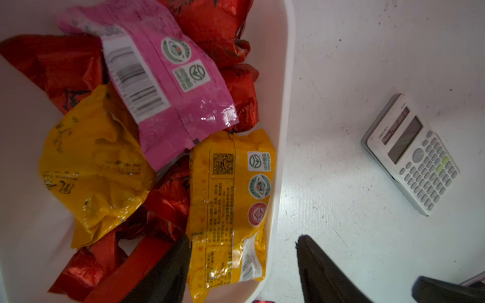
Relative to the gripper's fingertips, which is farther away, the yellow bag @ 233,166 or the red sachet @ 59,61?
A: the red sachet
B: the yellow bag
A
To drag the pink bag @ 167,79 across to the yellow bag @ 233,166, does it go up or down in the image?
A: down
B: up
A
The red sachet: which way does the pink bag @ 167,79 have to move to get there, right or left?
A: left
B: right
A
